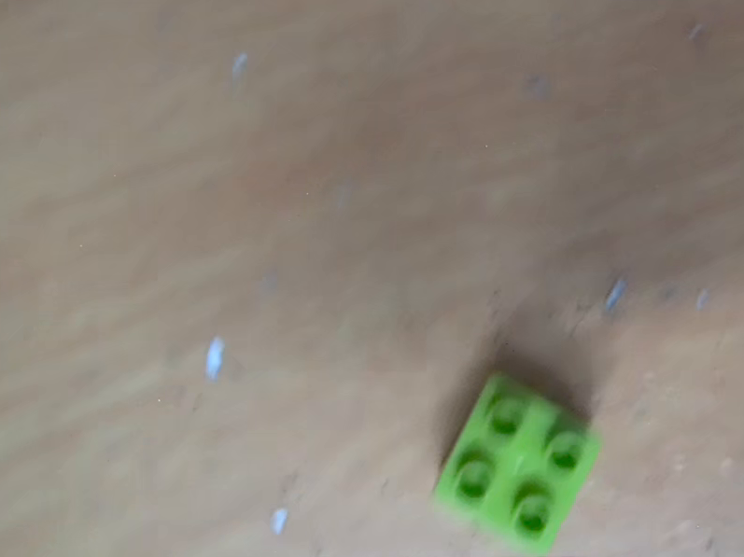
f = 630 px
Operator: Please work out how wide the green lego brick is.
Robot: roughly 31 mm
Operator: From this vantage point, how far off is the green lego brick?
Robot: roughly 153 mm
